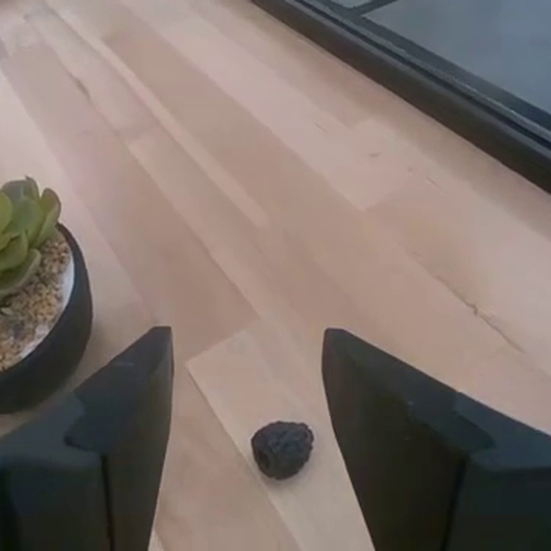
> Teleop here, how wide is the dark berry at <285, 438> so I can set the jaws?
25 millimeters
